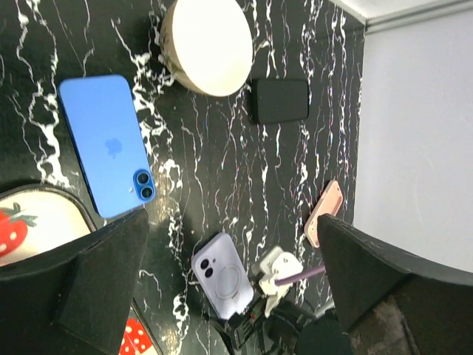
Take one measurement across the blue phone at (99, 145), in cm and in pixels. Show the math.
Actual span ≈ 7.0 cm
Endpoints: (77, 152), (140, 133)
Span in pixels = √((140 − 77)² + (152 − 133)²) = 66 px
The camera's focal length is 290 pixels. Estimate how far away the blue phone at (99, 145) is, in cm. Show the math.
Depth = focal length × actual span ÷ span in pixels = 290 × 7.0 ÷ 66 = 30.8 cm
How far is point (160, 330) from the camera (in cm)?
38.8
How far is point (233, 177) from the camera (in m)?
0.45
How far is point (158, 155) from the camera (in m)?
0.36
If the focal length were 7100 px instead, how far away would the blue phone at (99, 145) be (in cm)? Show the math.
Depth = focal length × actual span ÷ span in pixels = 7100 × 7.0 ÷ 66 = 753.0 cm
